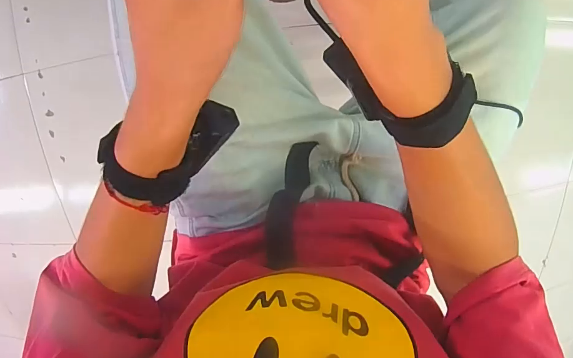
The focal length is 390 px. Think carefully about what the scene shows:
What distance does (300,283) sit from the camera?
34.6 cm

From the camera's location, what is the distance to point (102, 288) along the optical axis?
28.7cm

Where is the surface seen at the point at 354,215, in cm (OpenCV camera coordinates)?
(8.2, 4.6, 46.4)

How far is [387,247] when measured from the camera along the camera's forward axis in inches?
18.18

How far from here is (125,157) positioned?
0.747 feet

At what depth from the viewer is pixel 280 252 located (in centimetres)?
41.5

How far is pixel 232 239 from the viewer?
0.46 meters

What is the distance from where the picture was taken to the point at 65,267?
292mm

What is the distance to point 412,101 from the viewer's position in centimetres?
20.5

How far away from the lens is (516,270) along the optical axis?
10.73 inches
